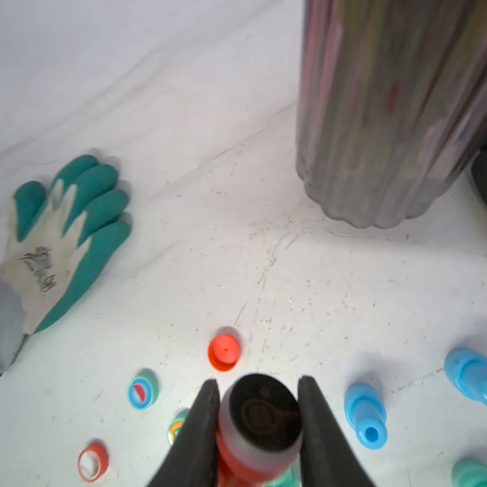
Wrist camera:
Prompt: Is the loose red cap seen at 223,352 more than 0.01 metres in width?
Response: yes

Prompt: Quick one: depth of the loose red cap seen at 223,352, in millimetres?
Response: about 224 millimetres

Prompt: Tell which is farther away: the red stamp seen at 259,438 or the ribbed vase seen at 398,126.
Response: the ribbed vase

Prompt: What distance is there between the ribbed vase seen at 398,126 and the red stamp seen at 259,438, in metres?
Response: about 0.098 metres

